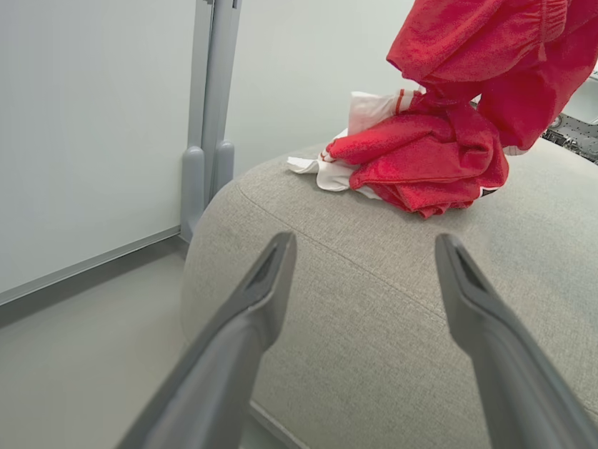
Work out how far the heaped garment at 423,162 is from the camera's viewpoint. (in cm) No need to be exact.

31 centimeters

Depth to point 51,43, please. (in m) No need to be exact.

0.41 meters

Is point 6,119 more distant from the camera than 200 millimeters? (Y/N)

Y

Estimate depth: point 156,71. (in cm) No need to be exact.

52 centimeters

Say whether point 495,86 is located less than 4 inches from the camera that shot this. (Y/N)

N

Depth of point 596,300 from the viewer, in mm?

272 millimeters

